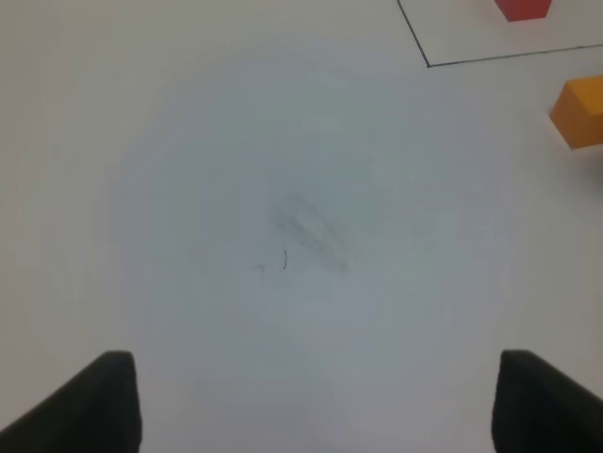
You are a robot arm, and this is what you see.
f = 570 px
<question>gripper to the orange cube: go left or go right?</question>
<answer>Right.</answer>
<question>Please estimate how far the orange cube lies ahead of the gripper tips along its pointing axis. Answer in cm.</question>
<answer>34.4 cm.</answer>
